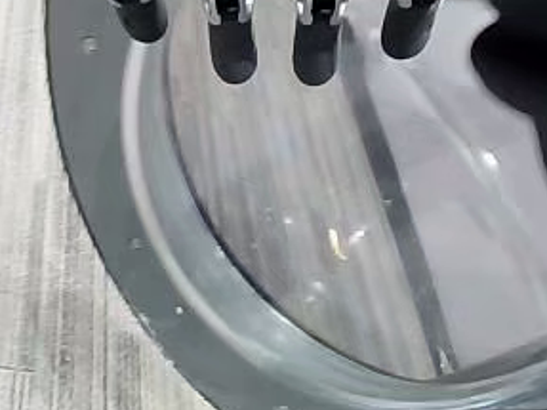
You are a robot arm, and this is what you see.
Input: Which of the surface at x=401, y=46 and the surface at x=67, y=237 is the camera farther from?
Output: surface at x=67, y=237
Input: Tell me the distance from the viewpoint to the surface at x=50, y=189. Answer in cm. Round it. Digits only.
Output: 66
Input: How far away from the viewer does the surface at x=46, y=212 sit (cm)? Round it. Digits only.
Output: 64
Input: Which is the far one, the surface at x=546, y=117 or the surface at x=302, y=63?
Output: surface at x=302, y=63
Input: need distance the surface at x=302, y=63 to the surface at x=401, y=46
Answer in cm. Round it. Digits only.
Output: 4
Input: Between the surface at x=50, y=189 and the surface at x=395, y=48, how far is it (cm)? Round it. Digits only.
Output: 55
